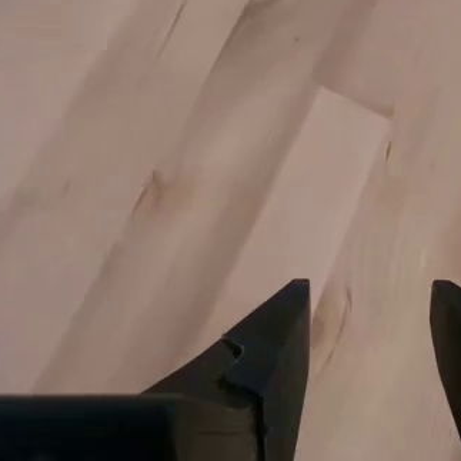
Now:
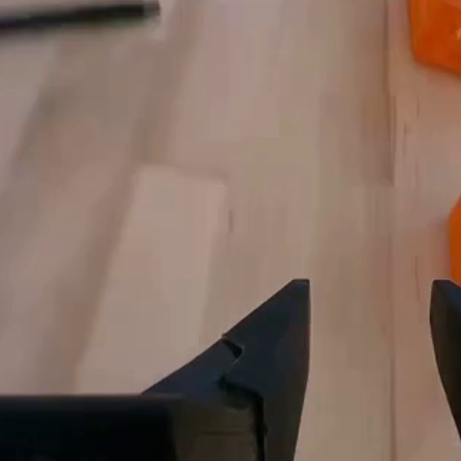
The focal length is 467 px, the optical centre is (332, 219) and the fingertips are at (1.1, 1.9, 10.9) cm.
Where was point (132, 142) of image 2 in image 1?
[316, 62]
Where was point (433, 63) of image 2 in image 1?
out of view
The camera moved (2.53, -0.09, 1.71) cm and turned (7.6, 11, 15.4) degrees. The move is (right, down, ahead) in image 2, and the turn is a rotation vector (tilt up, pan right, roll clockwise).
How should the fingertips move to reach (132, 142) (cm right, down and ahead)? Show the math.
In image 1: (316, 62)
Lens distortion: small
Corrected for the turn = (316, 62) rotated by (-7.6, -11, -15.4) degrees = (194, 146)
Disparity in x = 194 - 132 = 62 px
Pixels from centre = 194 - 332 = -138 px
Depth = (focal length * move right - pixels from centre * move ahead) / disparity = (467 * 2.53 - (-138) * 1.71) / 62 = (1181.51 - (-235.98)) / 62 = 1417.49 / 62 = 22.9 cm
Right of the camera = (x - centre x) * depth / focal length = (132 - 332) * 22.9 / 467 = -9.8 cm
Down from the camera = (y - centre y) * depth / focal length = (142 - 219) * 22.9 / 467 = -3.8 cm
Offset = (right, down, depth) - fingertips = (-9.8, -3.8, 22.9) - (1.1, 1.9, 10.9) = (-10.9, -5.7, 12.0) cm
Between the fingers? no
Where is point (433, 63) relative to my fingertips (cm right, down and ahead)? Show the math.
In image 1: out of view, so can't triangulate
Estimated depth: about 32.3 cm
Right of the camera = (x - centre x) * depth / focal length = (433 - 332) * 32.3 / 467 = 7.0 cm
Down from the camera = (y - centre y) * depth / focal length = (63 - 219) * 32.3 / 467 = -10.8 cm
Offset = (right, down, depth) - fingertips = (7.0, -10.8, 32.3) - (1.1, 1.9, 10.9) = (5.9, -12.7, 21.4) cm
Between the fingers? no
